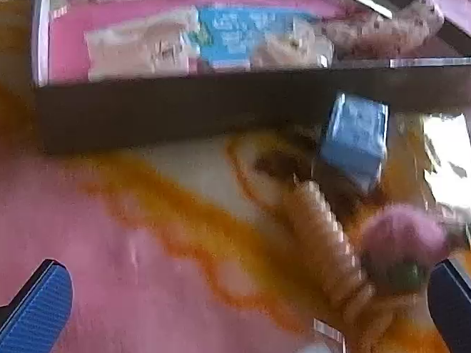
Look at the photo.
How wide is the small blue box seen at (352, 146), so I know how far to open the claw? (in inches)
Roughly 1.2 in
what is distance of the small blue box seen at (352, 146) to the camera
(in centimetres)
Roughly 19.2 cm
